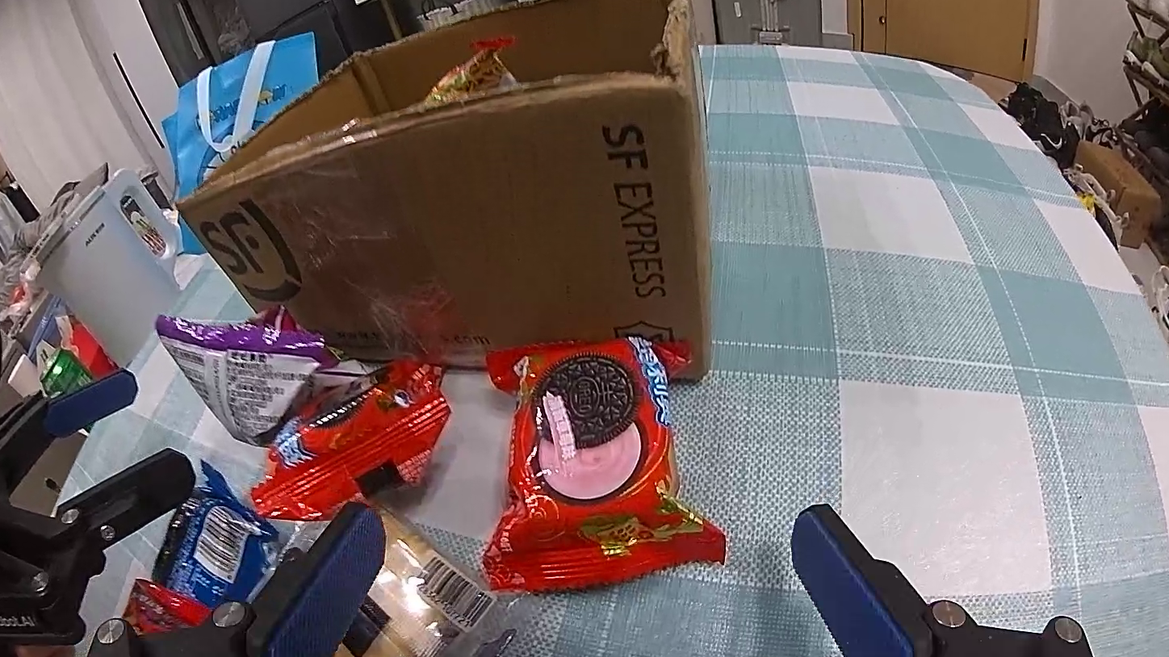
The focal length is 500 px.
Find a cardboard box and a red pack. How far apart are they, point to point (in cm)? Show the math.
Cardboard box: at (545, 207), depth ≈ 12.8 cm
Red pack: at (594, 513), depth ≈ 12.6 cm
Gap in the image plane ≈ 8.2 cm
Depth gap = 12.8 - 12.6 = 0.2 cm
Straight-line distance = √(gap in the image plane² + depth gap²) = √(8.2² + 0.2²) = 8.2 cm
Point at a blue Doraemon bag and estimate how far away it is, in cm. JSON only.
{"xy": [244, 91], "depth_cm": 45.6}
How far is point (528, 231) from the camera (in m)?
0.137
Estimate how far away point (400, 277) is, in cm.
16.6
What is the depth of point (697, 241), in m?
0.129
